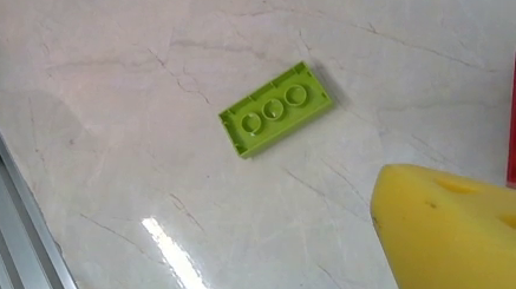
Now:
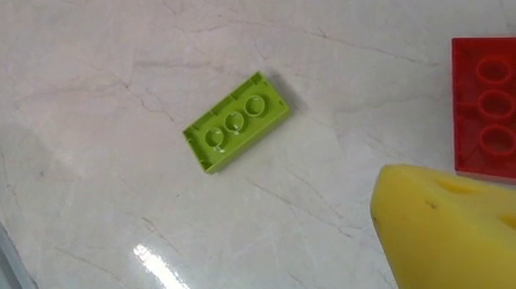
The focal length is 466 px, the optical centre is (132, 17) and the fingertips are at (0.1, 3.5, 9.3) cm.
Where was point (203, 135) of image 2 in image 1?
[240, 119]
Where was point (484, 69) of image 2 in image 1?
out of view
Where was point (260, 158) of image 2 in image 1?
[296, 148]
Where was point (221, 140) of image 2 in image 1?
[258, 127]
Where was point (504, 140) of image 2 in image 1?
out of view
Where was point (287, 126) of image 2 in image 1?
[327, 119]
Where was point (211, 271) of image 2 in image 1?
[237, 253]
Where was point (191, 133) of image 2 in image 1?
[227, 117]
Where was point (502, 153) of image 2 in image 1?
out of view
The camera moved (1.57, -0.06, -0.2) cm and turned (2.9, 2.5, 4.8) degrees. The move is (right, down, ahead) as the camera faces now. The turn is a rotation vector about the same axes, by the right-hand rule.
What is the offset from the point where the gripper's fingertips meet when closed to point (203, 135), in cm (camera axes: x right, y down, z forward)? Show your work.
In image 1: (240, 119)
Lens distortion: small
With the camera's turn undone = (240, 119) rotated by (-2.9, -2.5, -4.8) degrees = (229, 134)
Parallax in x = 229 − 203 = 26 px
Pixels from centre = 229 − 132 = 97 px
Depth = (focal length × move right − pixels from centre × move ahead) / parallax = (466 × 1.57 − 97 × (-0.2)) / 26 = (731.62 − (-19.4)) / 26 = 751.02 / 26 = 28.9 cm
Right of the camera = (x − centre x) × depth / focal length = (203 − 132) × 28.9 / 466 = 4.4 cm
Down from the camera = (y − centre y) × depth / focal length = (135 − 17) × 28.9 / 466 = 7.3 cm
Offset = (right, down, depth) − fingertips = (4.4, 7.3, 28.9) − (0.1, 3.5, 9.3) = (4.3, 3.8, 19.6) cm
If I closed now, would that point be between the fingertips? no
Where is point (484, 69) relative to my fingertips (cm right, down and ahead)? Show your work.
In image 1: out of view, so can't triangulate
Estimated depth ≈ 21.5 cm
Right of the camera ≈ 16.5 cm
Down from the camera ≈ 2.4 cm
Offset = (right, down, depth) − fingertips = (16.5, 2.4, 21.5) − (0.1, 3.5, 9.3) = (16.4, -1.1, 12.2) cm
If I closed now, would that point be between the fingertips? no
